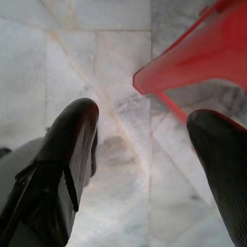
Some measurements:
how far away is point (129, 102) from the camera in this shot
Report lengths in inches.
about 25.1 inches
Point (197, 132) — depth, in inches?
about 3.7 inches
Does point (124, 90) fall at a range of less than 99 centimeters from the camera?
yes
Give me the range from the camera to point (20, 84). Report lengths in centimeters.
about 60.1 centimeters
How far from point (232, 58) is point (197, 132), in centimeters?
about 16.2 centimeters
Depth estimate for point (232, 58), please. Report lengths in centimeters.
about 21.6 centimeters
